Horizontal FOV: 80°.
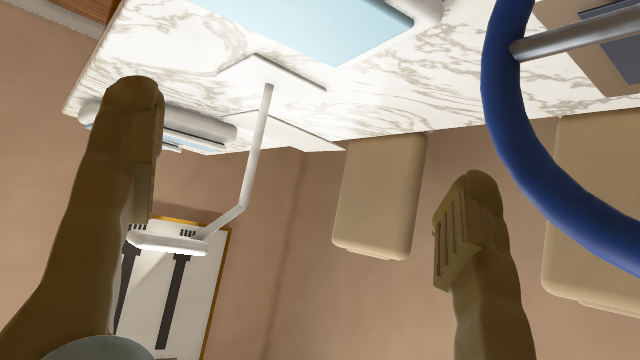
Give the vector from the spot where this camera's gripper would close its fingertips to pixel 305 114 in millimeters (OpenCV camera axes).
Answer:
(-36, -169, 886)

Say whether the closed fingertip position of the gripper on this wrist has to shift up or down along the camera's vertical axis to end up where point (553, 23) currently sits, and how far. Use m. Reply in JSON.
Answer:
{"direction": "up", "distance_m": 0.147}

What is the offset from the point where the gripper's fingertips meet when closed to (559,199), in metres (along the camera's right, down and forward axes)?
(0.085, 0.014, -0.005)

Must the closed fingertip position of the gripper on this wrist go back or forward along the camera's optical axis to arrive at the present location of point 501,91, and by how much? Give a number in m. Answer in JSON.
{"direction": "forward", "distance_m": 0.023}

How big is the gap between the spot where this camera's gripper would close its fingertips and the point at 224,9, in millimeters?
435

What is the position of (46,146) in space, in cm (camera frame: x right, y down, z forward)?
(-164.6, -20.2, 228.7)

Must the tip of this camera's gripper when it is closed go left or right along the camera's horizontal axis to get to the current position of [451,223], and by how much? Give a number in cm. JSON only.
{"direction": "right", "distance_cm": 4.6}

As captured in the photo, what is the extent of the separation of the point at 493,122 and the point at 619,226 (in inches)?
2.33

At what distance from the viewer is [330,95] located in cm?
84.7

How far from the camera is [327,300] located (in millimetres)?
2773

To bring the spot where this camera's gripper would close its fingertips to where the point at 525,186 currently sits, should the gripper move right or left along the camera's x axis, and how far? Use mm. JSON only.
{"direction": "right", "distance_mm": 80}

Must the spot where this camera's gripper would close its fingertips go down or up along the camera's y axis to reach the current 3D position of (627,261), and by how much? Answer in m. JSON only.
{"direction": "down", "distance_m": 0.032}

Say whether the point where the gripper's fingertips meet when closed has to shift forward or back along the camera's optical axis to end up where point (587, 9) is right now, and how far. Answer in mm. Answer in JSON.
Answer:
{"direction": "forward", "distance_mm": 210}

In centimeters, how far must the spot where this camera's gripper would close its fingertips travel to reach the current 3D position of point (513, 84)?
9.3

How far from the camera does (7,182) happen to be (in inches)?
85.70

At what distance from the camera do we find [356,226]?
1.80m

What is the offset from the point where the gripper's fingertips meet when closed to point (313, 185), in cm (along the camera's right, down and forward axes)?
(-5.3, 5.4, 310.5)

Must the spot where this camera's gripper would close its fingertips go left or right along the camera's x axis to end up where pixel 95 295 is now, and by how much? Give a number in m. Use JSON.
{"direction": "left", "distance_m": 0.034}

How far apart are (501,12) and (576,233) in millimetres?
100
